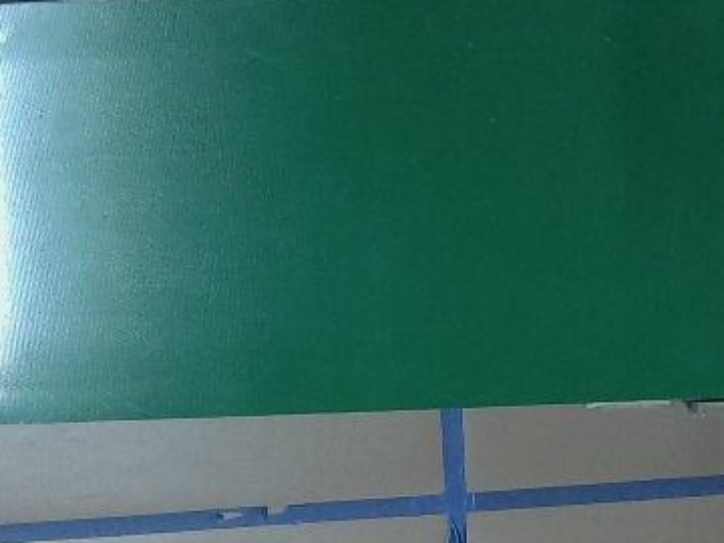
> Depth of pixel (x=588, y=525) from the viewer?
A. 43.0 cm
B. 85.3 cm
A
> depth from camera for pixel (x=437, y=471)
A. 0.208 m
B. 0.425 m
B
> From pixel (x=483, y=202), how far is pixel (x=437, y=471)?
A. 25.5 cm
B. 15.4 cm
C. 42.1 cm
B
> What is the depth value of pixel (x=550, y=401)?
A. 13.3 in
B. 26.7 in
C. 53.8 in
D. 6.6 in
A
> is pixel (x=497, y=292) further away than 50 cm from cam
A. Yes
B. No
B
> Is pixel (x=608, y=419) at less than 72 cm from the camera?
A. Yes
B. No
A
